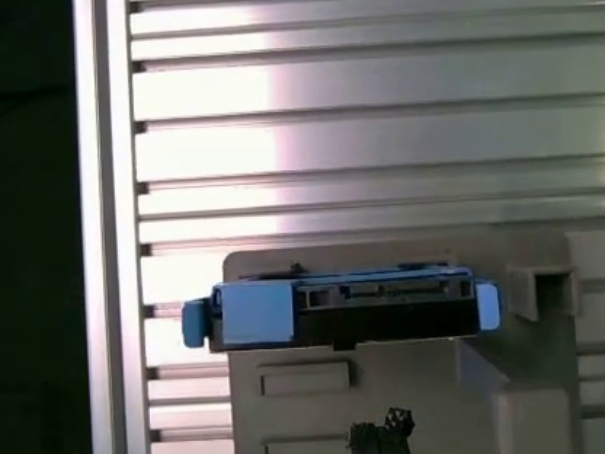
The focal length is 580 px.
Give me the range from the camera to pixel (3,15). 1.22 metres.
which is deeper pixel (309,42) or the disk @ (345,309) Pixel (309,42).
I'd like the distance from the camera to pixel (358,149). 0.37 metres.
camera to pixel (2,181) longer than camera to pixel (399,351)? Yep.
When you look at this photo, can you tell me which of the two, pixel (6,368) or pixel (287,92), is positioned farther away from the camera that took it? Pixel (6,368).
